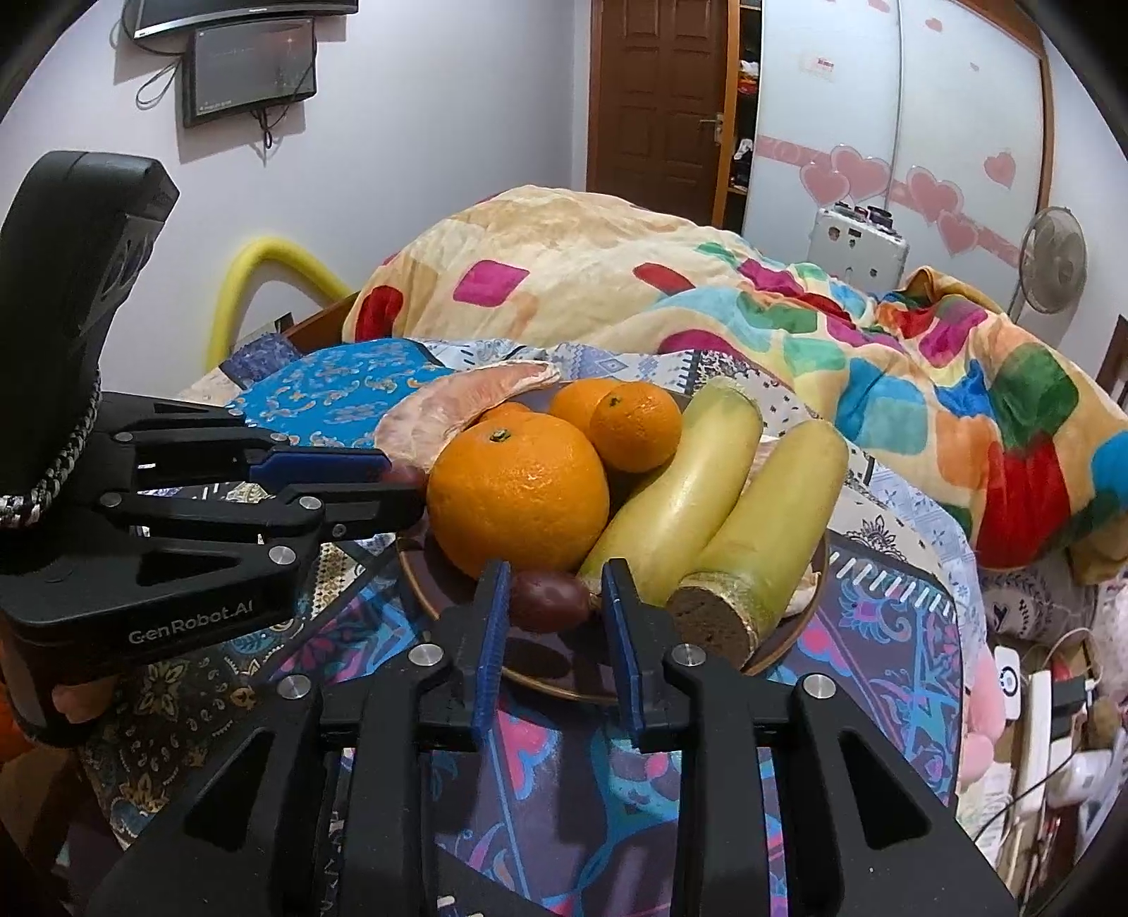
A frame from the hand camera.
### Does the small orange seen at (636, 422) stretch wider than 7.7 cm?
Nope.

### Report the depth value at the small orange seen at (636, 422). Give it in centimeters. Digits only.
14.5

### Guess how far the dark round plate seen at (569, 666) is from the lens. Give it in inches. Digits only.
5.3

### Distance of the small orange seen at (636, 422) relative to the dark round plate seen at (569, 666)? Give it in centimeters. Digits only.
8.5

